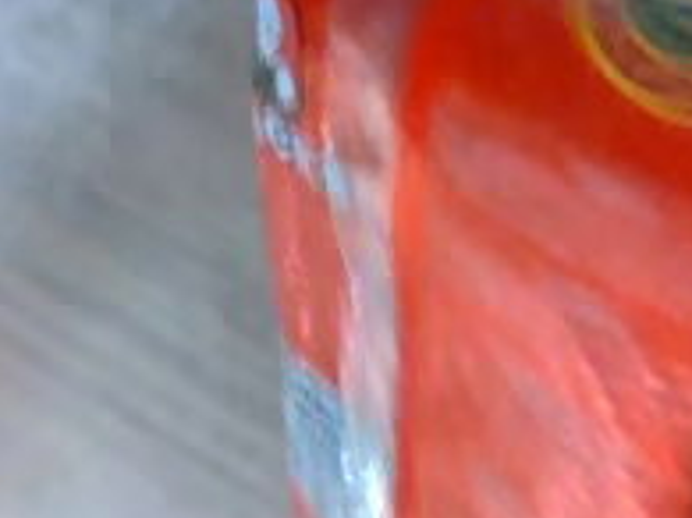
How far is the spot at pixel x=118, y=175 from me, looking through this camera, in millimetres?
Looks like 222 millimetres.
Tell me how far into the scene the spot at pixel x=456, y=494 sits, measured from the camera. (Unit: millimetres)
Looks like 133 millimetres.
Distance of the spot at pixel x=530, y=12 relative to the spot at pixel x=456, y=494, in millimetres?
The distance is about 57 millimetres.
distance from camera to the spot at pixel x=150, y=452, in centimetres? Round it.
I'd say 25 centimetres.
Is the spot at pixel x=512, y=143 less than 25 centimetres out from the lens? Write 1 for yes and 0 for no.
1
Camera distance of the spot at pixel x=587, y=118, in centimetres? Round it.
Roughly 10 centimetres from the viewpoint.
